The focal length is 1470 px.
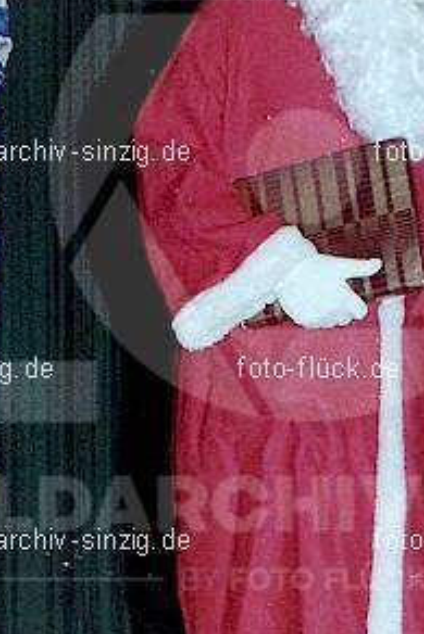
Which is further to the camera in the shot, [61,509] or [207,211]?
[61,509]

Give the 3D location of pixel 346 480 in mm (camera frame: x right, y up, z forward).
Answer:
(213, -259, 2332)

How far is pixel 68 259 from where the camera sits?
5.40 meters

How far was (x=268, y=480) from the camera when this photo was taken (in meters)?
2.34

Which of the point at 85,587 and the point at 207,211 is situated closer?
the point at 207,211

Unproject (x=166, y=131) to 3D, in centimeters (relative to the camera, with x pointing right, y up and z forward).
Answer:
(-7, 30, 241)

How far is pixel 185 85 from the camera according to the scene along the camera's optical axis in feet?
7.95

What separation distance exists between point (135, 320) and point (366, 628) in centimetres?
323

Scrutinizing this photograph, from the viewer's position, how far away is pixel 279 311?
2.33m

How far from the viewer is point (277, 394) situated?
2343 millimetres

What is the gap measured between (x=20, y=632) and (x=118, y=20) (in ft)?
7.37

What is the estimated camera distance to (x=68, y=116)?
5.40 metres

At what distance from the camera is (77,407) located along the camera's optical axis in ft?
17.8

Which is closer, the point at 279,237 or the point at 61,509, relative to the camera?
the point at 279,237

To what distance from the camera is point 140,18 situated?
549cm

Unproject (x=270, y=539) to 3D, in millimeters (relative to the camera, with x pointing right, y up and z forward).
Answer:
(93, -349, 2326)

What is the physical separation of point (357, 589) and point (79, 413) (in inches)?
125

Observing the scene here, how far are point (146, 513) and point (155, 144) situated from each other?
3.26 m

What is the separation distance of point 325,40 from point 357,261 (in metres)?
0.40

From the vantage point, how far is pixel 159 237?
7.87 feet

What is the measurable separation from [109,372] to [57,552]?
67 centimetres
